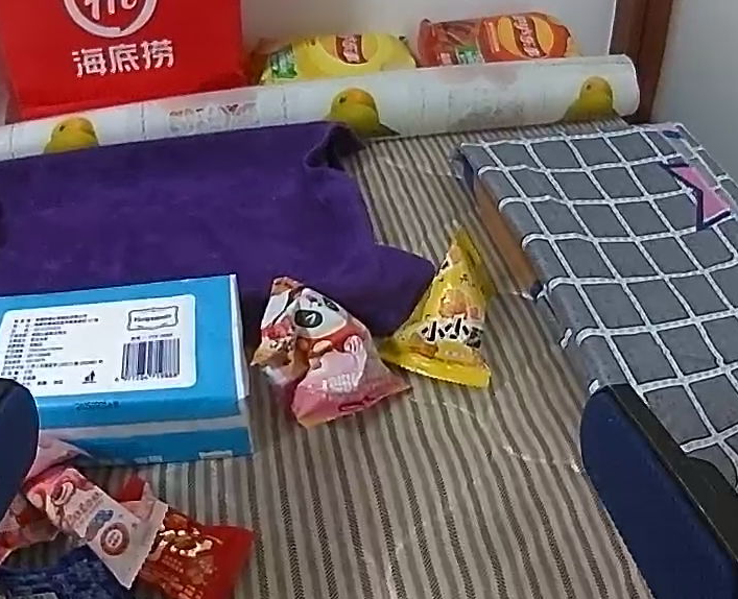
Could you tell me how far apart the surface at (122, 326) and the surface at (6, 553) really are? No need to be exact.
5 inches
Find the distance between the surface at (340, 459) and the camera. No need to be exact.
14 inches
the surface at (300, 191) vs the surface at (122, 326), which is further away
the surface at (300, 191)
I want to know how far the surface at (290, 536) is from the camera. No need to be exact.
12 inches
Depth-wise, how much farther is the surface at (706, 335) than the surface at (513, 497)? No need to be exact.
2 inches
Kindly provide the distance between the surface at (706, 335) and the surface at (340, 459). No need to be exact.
10 inches
